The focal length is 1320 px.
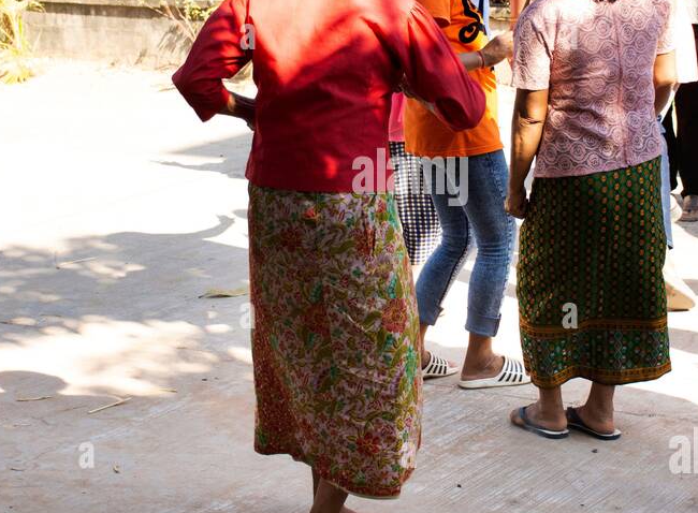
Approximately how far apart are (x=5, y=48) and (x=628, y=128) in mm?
8952

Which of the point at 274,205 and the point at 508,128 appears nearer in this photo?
the point at 274,205

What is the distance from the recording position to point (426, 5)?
4273 mm

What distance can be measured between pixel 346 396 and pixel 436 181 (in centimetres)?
150

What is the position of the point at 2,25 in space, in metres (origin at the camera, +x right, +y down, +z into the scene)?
(-3.08, -2.06, 11.89)

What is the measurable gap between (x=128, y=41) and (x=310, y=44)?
353 inches

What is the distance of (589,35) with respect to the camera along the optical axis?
152 inches

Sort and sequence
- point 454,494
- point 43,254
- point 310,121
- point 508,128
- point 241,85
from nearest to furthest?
point 310,121 < point 454,494 < point 43,254 < point 508,128 < point 241,85

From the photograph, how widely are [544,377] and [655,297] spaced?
1.38 feet

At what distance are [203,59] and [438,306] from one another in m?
1.81

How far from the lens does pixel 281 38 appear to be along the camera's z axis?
10.3 feet

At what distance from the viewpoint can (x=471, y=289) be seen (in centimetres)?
463

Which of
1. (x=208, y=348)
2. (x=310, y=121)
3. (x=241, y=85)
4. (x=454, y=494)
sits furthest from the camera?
(x=241, y=85)

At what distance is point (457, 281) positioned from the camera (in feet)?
19.5

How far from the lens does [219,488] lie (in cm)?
393

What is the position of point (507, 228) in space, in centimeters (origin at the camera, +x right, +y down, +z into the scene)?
(54, -10, 453)

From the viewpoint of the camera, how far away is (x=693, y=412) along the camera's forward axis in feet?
14.3

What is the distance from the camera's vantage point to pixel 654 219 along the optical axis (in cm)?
397

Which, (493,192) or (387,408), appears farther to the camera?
(493,192)

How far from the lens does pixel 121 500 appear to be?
384 cm

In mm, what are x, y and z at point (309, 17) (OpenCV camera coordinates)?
(-93, -567, 3139)

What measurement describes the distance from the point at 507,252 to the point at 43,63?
27.6ft

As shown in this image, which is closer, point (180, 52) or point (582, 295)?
point (582, 295)
